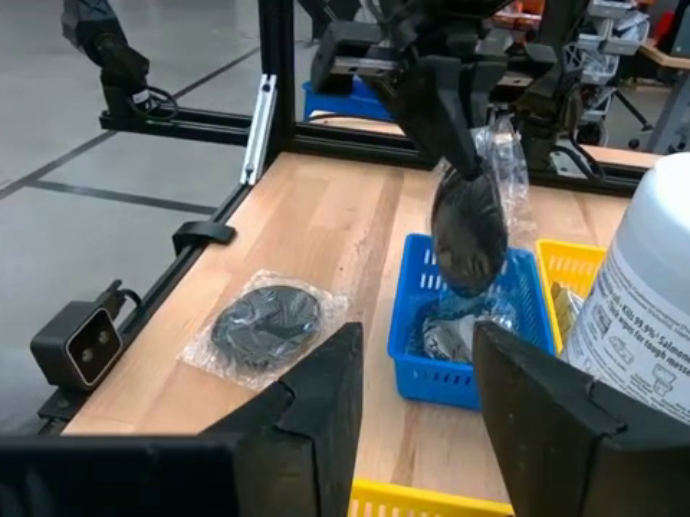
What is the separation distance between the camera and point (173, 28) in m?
4.714

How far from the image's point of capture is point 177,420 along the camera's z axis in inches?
12.68

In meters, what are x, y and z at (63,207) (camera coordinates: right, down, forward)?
(-1.261, -0.229, 2.148)

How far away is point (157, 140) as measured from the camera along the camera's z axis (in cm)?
276.5

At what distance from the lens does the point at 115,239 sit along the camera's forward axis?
1963mm

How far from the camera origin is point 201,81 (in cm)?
350.3

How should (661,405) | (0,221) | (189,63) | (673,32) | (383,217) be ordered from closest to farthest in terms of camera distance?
1. (661,405)
2. (383,217)
3. (673,32)
4. (0,221)
5. (189,63)

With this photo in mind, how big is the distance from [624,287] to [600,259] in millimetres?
259

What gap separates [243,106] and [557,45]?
2.830 metres

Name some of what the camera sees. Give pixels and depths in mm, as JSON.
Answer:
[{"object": "blue basket", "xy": [463, 329], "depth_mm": 323}]

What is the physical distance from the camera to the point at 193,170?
97.82 inches

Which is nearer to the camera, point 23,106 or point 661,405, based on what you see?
point 661,405

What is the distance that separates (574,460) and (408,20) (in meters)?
0.317

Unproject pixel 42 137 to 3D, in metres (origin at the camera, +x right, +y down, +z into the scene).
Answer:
(-1.734, -0.697, 2.749)

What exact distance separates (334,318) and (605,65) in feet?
6.742

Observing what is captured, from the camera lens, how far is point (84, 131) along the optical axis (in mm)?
2830

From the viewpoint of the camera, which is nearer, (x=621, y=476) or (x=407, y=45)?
(x=621, y=476)

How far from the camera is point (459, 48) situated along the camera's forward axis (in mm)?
306
